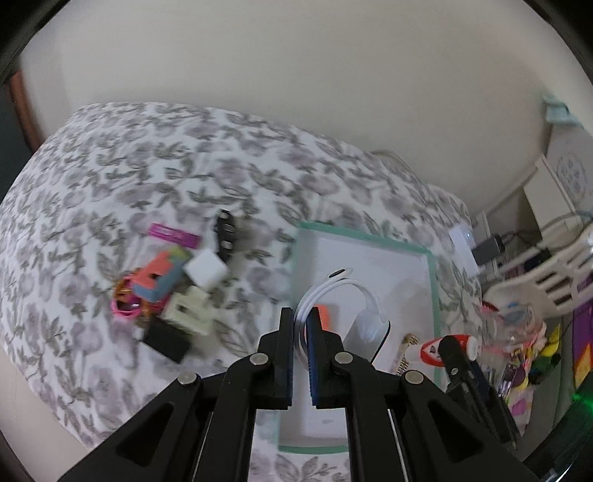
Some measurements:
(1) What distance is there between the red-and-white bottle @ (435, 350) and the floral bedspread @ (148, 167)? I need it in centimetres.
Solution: 48.3 cm
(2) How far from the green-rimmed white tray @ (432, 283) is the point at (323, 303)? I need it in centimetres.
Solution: 18.5 cm
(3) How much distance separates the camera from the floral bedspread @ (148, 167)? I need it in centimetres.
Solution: 33.8 cm
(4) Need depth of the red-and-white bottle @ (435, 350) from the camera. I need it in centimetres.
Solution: 14.8 cm
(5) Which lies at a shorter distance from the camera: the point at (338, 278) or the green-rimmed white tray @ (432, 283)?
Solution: the point at (338, 278)
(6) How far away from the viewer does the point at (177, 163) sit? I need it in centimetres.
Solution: 35.3 cm
